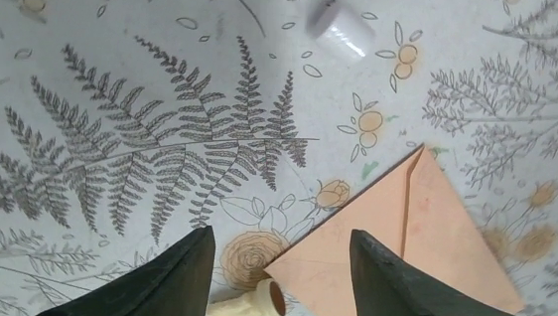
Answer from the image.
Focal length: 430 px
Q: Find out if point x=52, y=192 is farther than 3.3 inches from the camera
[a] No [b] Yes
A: b
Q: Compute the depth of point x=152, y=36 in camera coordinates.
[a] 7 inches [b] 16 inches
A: a
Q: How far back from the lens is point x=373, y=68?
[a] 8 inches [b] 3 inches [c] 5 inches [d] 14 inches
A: a
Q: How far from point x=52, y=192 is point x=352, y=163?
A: 6 inches.
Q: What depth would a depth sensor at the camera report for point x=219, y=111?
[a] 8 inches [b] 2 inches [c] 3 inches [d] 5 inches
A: a
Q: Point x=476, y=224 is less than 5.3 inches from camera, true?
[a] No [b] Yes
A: a
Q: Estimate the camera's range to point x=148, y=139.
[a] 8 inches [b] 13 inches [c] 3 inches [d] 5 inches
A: a
